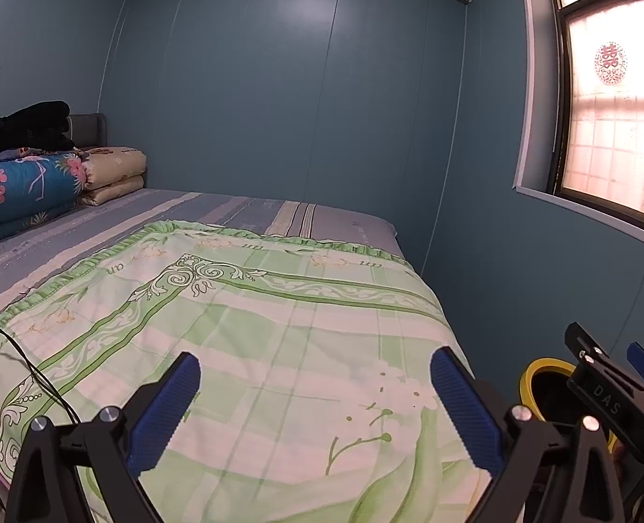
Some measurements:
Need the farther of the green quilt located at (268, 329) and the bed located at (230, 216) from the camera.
bed
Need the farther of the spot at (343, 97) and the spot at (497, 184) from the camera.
spot at (343, 97)
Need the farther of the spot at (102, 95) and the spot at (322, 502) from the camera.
spot at (102, 95)
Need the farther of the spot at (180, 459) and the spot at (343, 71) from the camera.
spot at (343, 71)
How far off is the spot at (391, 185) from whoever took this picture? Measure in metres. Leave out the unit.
1.71
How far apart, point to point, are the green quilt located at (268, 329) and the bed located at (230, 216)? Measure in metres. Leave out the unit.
0.93
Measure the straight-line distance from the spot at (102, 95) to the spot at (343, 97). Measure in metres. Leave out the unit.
1.97
